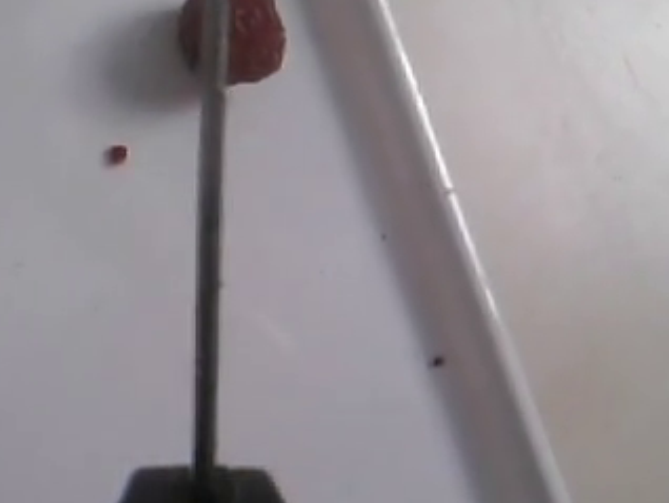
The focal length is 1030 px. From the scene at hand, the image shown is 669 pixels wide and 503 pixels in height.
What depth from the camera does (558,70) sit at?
31.8 cm

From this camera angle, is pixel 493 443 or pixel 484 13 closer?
pixel 493 443

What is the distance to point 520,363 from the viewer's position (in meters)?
0.29

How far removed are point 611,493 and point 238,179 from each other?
5.67 inches

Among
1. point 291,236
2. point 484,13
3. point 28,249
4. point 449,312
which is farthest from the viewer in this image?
point 484,13

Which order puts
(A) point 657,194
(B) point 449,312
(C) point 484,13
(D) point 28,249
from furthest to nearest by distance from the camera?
(A) point 657,194, (C) point 484,13, (B) point 449,312, (D) point 28,249

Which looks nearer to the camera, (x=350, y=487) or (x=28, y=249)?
(x=28, y=249)

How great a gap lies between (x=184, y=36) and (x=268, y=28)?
0.068 ft

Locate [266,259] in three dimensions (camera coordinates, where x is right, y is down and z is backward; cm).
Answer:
(-1.7, 0.2, -25.2)

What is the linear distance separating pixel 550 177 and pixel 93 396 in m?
0.15

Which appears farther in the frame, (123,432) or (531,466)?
(531,466)

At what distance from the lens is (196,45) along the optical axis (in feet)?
0.80

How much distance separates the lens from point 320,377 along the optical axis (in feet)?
0.84

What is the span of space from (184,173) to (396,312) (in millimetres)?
68

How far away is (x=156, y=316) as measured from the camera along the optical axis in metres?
0.23

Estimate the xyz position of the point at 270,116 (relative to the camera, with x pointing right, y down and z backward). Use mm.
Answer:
(-16, -33, -257)

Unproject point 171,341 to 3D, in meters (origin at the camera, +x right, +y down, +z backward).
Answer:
(-0.037, 0.021, -0.234)

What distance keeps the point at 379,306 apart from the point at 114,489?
0.277 ft

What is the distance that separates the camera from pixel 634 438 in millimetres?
315

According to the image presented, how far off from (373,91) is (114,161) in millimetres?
75

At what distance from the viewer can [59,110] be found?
22.6 centimetres

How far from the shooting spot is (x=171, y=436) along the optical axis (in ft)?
0.76

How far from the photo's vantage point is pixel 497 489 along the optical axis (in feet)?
0.92
